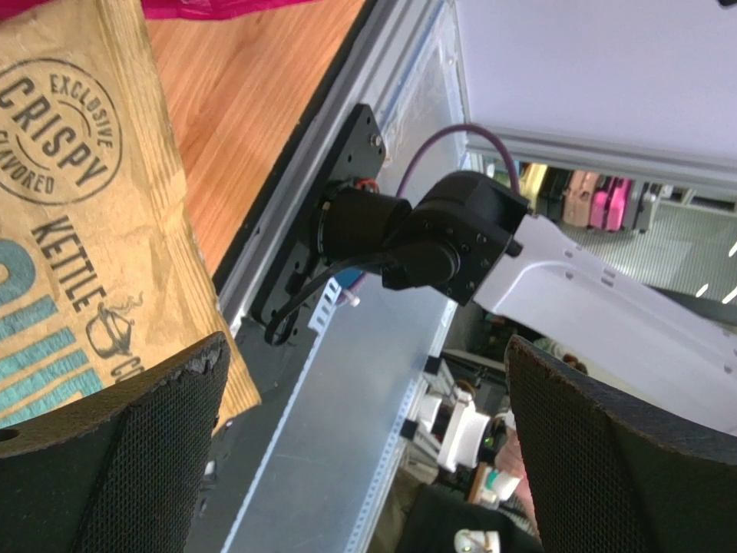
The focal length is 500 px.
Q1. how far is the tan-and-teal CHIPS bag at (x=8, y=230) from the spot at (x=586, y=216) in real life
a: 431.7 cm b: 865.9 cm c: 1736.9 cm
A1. a: 431.7 cm

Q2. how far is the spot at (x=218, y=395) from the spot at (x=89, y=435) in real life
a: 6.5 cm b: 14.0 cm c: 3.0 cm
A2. a: 6.5 cm

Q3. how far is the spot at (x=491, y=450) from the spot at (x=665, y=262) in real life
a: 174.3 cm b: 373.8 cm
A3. b: 373.8 cm

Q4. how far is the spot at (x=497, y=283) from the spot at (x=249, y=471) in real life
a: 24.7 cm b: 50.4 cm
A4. a: 24.7 cm

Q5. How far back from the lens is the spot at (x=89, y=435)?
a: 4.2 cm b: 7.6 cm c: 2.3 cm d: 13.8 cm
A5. b: 7.6 cm

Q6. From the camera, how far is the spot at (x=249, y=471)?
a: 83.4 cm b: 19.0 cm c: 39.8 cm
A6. c: 39.8 cm

